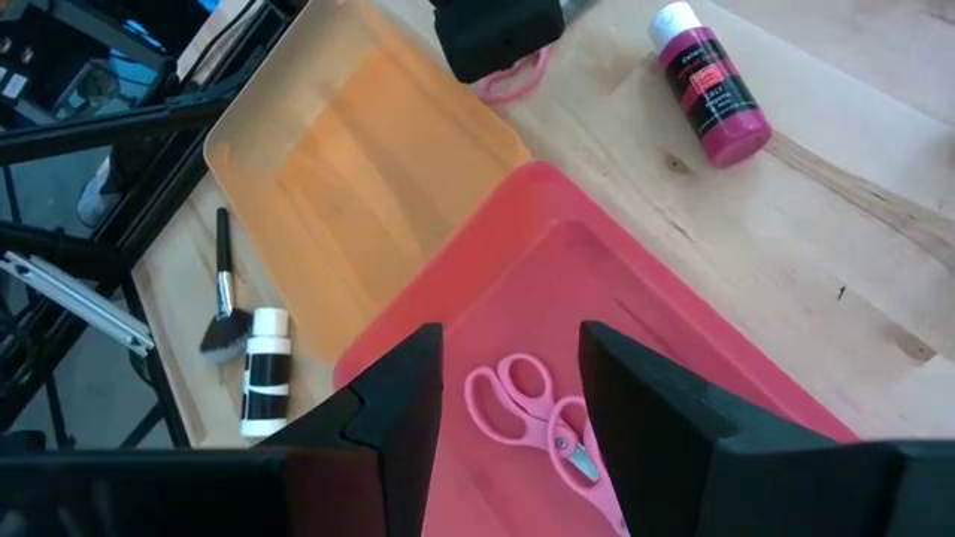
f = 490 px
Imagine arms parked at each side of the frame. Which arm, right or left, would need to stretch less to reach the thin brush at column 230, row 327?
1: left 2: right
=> 1
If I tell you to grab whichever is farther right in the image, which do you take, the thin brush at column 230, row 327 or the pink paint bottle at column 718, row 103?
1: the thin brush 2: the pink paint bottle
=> 2
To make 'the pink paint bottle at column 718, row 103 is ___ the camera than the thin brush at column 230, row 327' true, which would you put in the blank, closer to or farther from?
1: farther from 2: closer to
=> 2
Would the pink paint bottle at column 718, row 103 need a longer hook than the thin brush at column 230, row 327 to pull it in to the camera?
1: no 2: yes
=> 1
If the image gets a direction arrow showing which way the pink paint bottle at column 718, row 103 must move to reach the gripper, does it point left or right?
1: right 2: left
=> 2
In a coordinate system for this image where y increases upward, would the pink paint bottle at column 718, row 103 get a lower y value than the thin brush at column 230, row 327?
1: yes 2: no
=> 2
